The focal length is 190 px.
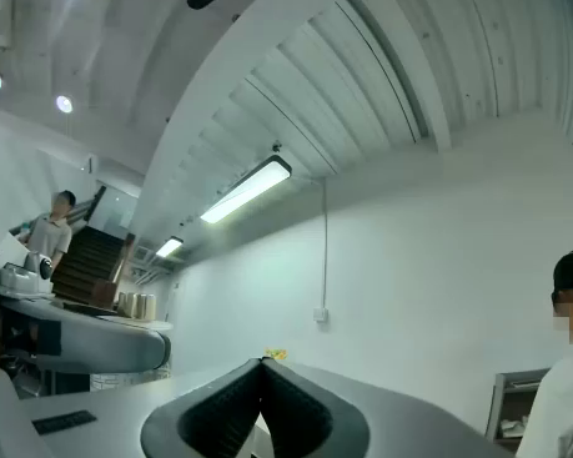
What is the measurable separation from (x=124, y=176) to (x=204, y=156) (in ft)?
12.40

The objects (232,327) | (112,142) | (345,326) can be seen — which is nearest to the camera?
(345,326)

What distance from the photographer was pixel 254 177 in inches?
55.83

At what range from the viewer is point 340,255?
1366mm

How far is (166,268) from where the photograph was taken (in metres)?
4.22

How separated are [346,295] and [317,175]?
1.17 meters

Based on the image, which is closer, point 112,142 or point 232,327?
point 232,327

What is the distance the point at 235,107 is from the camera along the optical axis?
4.305ft

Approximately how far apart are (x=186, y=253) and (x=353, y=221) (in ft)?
12.17

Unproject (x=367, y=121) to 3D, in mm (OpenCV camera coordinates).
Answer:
(624, -827, 1350)

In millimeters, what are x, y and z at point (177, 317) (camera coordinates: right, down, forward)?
(-1999, 1604, 2892)

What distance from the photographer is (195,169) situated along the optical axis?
185.1cm

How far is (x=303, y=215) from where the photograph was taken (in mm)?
1835

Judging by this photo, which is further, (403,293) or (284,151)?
(284,151)

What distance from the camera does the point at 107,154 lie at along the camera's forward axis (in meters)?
2.81

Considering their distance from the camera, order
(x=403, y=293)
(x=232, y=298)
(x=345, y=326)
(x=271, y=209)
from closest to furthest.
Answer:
(x=403, y=293) → (x=345, y=326) → (x=232, y=298) → (x=271, y=209)

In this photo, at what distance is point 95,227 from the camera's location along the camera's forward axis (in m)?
3.58

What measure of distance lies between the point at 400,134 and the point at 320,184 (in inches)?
32.55

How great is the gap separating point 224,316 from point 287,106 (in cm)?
214.8

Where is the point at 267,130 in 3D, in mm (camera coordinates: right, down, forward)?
(-138, -802, 1476)

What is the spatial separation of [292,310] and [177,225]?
250.4 centimetres

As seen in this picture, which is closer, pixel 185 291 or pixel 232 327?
pixel 232 327

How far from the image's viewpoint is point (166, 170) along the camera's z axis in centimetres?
156.6
